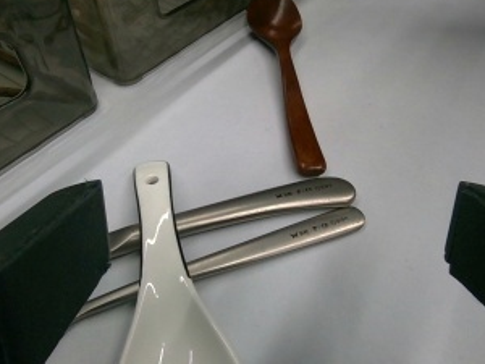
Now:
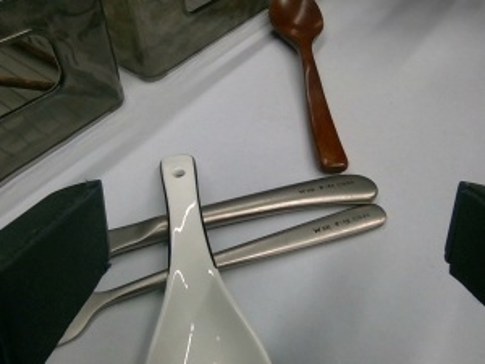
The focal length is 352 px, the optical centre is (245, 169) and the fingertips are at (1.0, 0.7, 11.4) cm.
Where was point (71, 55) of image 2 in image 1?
[41, 60]
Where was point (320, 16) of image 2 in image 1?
[299, 17]
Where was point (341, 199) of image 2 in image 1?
[319, 203]
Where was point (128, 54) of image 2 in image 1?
[101, 57]
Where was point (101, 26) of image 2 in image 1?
[69, 29]
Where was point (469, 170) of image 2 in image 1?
[448, 170]
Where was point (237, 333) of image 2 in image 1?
[211, 346]
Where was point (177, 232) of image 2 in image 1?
[148, 242]
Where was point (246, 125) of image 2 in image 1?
[223, 128]
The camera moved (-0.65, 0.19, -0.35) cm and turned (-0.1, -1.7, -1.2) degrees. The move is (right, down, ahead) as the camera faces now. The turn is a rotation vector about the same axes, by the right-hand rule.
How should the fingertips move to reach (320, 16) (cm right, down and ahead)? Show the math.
In image 1: (299, 17)
Lens distortion: small
With the camera's turn undone = (299, 17) rotated by (0.1, 1.7, 1.2) degrees = (313, 17)
Parallax in x = 313 - 320 = -7 px, too small to triangulate
Depth ≈ 26.9 cm
Right of the camera = (x - centre x) * depth / focal length = (320 - 245) * 26.9 / 352 = 5.7 cm
Down from the camera = (y - centre y) * depth / focal length = (16 - 169) * 26.9 / 352 = -11.7 cm
From the fingertips = (right, down, depth) - fingertips = (5.7, -11.7, 26.9) - (1.0, 0.7, 11.4) = (4.7, -12.4, 15.5) cm
Between the fingers? no
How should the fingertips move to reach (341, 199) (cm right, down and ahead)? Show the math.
In image 1: (319, 203)
Lens distortion: small
With the camera's turn undone = (319, 203) rotated by (0.1, 1.7, 1.2) degrees = (329, 204)
Parallax in x = 329 - 341 = -12 px
Pixels from centre = 329 - 245 = 84 px
Depth = (focal length * move right - pixels from centre * move ahead) / parallax = (352 * (-0.65) - 84 * (-0.35)) / (-12) = (-228.8 - (-29.4)) / (-12) = -199.4 / (-12) = 16.6 cm
Right of the camera = (x - centre x) * depth / focal length = (341 - 245) * 16.6 / 352 = 4.5 cm
Down from the camera = (y - centre y) * depth / focal length = (199 - 169) * 16.6 / 352 = 1.4 cm
From the fingertips = (right, down, depth) - fingertips = (4.5, 1.4, 16.6) - (1.0, 0.7, 11.4) = (3.5, 0.7, 5.2) cm
Between the fingers? no
